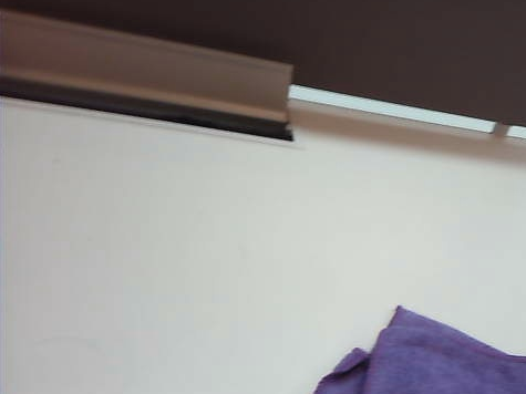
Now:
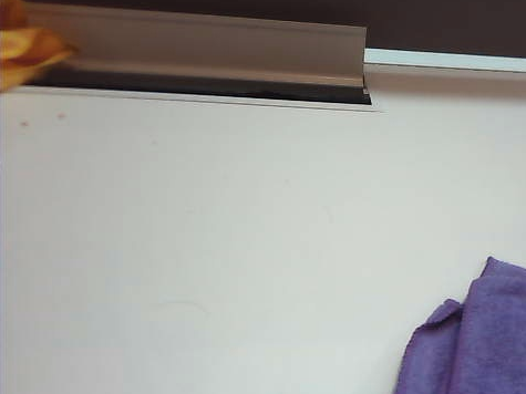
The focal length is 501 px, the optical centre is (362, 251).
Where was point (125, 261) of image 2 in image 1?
[8, 292]
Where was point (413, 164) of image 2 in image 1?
[331, 206]
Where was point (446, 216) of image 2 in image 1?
[360, 262]
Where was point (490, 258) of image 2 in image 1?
[398, 307]
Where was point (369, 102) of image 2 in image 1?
[290, 138]
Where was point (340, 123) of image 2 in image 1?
[261, 157]
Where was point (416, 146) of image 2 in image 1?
[335, 188]
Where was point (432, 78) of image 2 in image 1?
[355, 120]
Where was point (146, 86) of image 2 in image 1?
[53, 97]
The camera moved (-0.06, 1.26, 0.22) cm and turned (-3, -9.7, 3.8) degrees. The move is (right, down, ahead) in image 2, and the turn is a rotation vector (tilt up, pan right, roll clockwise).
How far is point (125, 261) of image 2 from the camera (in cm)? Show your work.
Same point in image 1: (8, 292)
Lens distortion: small
With the camera's turn undone = (8, 292) rotated by (3, 9.7, -3.8) degrees = (126, 281)
Shift in y = 281 - 261 = 20 px
Pixels from centre = 281 - 251 = 30 px
Depth = (focal length * move down - pixels from centre * move ahead) / shift = (501 * 1.26 - 30 * 0.22) / 20 = (631.26 - 6.6) / 20 = 624.66 / 20 = 31.2 cm
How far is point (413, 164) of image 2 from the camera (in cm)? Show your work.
Same point in image 1: (331, 206)
Lens distortion: small
With the camera's turn undone = (331, 206) rotated by (3, 9.7, -3.8) degrees = (412, 179)
Shift in y = 179 - 164 = 15 px
Pixels from centre = 179 - 251 = -72 px
Depth = (focal length * move down - pixels from centre * move ahead) / shift = (501 * 1.26 - (-72) * 0.22) / 15 = (631.26 - (-15.84)) / 15 = 647.1 / 15 = 43.1 cm
